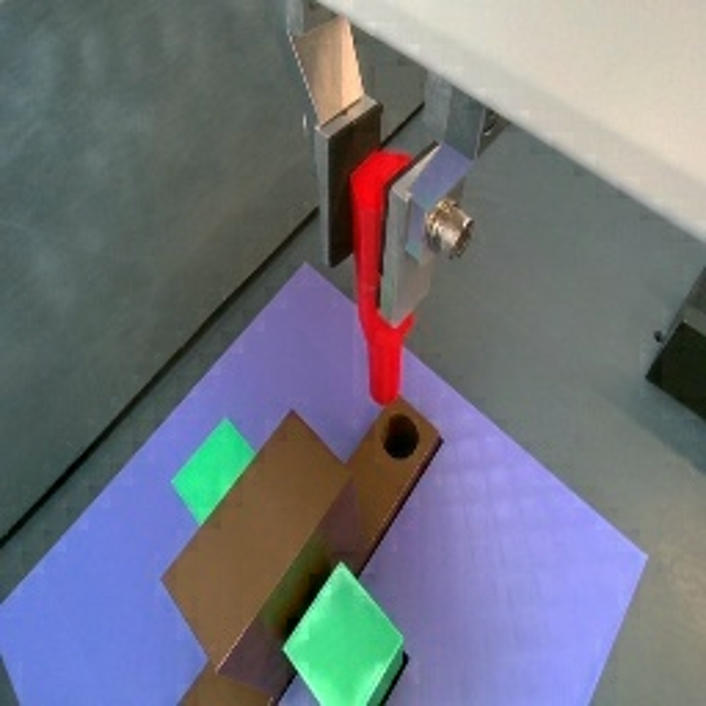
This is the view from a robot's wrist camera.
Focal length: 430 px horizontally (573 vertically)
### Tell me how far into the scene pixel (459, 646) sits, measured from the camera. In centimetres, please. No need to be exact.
19 cm.

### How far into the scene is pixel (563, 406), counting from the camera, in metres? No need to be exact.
0.29 m.

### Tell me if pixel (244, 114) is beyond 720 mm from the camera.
No.

